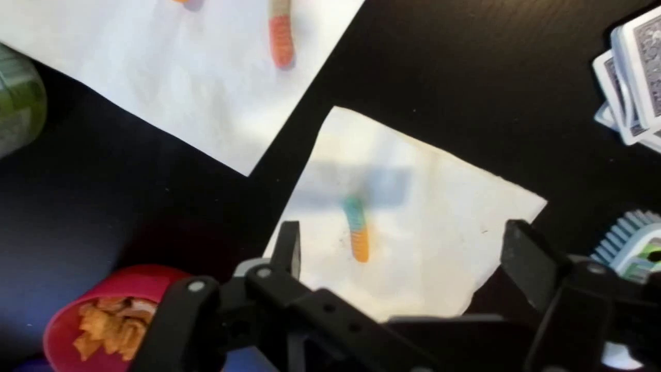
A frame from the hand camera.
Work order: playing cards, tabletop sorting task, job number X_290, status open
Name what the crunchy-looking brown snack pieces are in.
a red cup or bowl
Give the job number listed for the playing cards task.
X_290
Is point (198, 32) nearer the camera than point (334, 194), or is it the reverse?
Point (198, 32) is in front.
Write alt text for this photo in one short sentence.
A black robot gripper hovers over a gummy worm on a white sheet, with cards and a snack container nearby on a dark table.
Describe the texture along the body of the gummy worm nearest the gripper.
ridged, with bands across it
ok so the serviette at (196, 93) and point (11, 307), which one is further away from the camera in this shot
Point (11, 307), I'd say.
